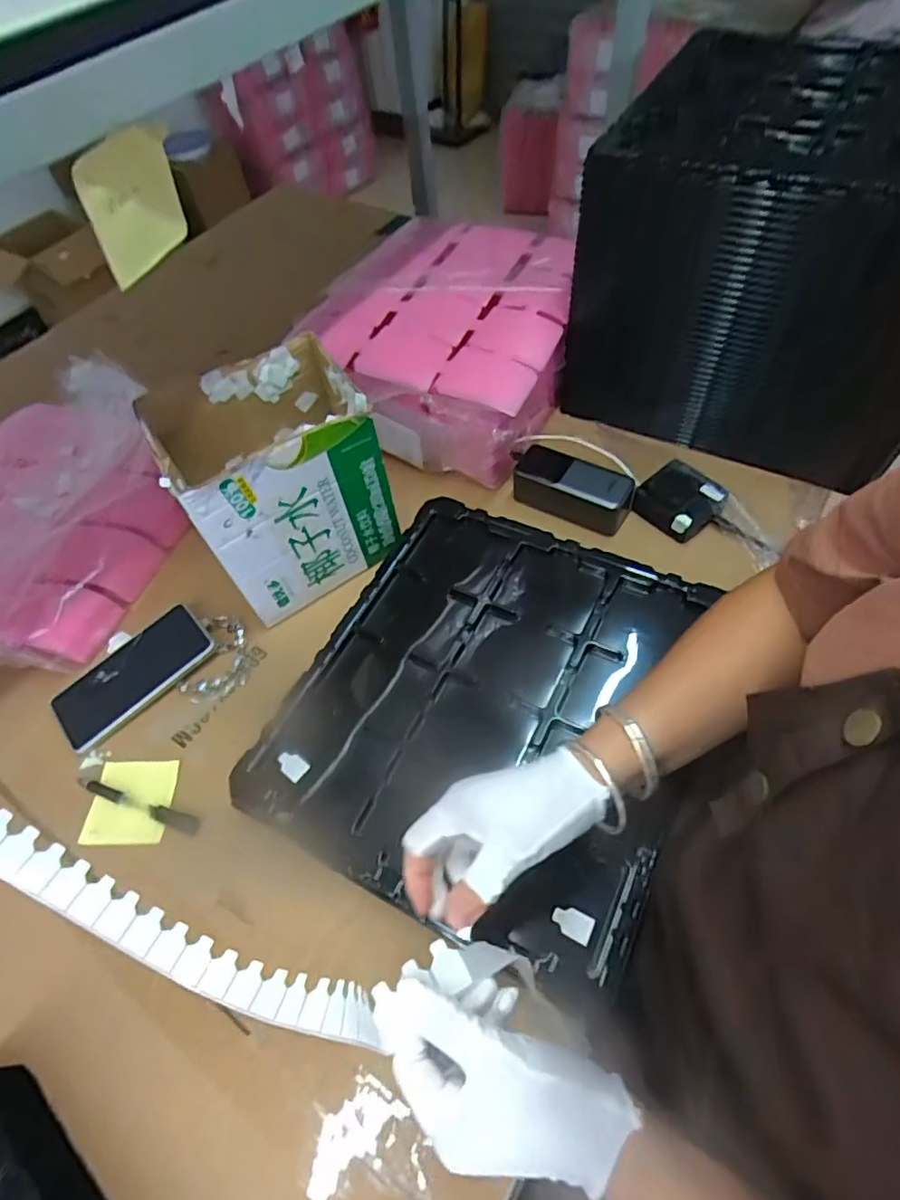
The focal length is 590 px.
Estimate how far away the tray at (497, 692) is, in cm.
53.9
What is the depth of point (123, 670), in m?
0.615
